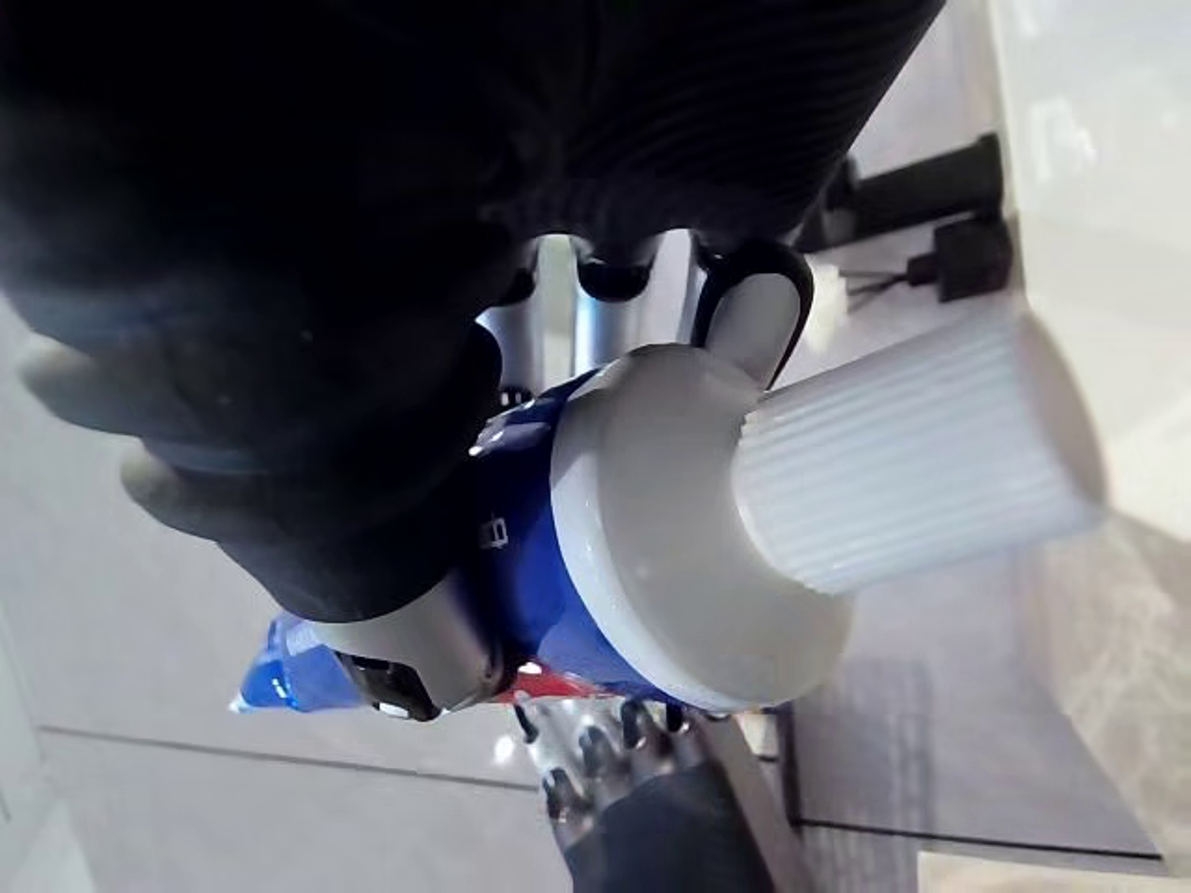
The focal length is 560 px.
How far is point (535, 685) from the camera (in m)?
0.11
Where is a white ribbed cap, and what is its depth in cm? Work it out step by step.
Pixel: (944, 447)
Endpoints: (877, 355), (947, 563)
Span in pixels = sqrt((947 - 877)^2 + (563 - 355)^2) = 219 px
Actual span: about 2.6 cm
Depth = focal length * actual span / span in pixels = 560 * 2.6 / 219 = 6.6 cm
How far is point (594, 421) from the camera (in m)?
0.08
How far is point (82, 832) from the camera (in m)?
1.17
